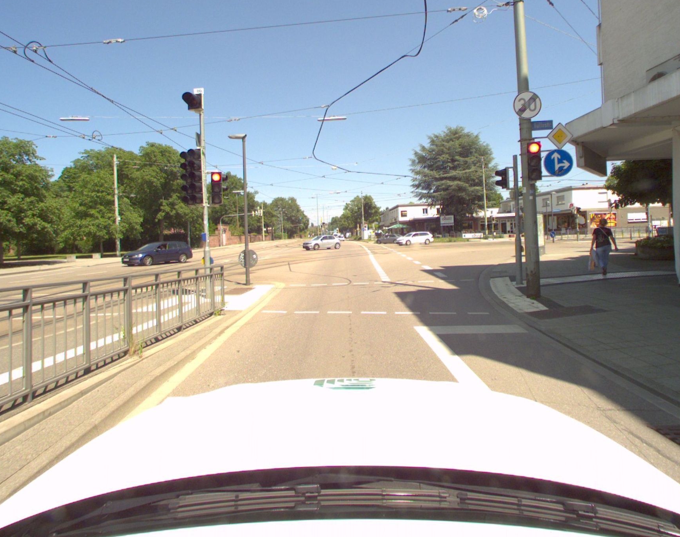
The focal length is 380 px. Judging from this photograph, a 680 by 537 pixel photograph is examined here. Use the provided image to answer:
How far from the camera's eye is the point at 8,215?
2420cm

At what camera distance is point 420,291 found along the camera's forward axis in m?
9.96

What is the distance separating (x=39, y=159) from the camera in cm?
2834

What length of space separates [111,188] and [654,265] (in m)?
43.1

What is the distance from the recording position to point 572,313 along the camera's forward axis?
22.4ft

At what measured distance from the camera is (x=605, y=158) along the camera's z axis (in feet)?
35.4

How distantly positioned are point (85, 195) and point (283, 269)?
33.4 metres

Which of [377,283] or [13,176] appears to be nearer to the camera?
[377,283]

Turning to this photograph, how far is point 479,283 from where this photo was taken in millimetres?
11189

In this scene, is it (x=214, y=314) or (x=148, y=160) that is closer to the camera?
(x=214, y=314)

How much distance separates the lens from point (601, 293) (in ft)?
26.4

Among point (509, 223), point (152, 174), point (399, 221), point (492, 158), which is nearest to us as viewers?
point (152, 174)

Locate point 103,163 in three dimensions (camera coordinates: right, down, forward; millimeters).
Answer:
(-29923, -13149, 47142)

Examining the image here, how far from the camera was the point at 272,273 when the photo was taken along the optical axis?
15518 mm

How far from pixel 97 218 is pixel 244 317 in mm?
36261

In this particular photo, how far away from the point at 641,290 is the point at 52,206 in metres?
32.9

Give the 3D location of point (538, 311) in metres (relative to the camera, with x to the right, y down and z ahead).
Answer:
(3.68, 0.77, 7.19)

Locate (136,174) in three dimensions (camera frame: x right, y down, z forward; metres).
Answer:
(-24.13, -10.98, 44.40)

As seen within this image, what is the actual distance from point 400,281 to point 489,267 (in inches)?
214

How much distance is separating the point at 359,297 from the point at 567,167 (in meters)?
5.38

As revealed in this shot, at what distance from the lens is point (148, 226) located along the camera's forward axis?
214ft

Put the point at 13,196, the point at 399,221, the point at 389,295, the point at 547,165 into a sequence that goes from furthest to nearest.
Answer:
the point at 399,221 > the point at 13,196 > the point at 389,295 > the point at 547,165
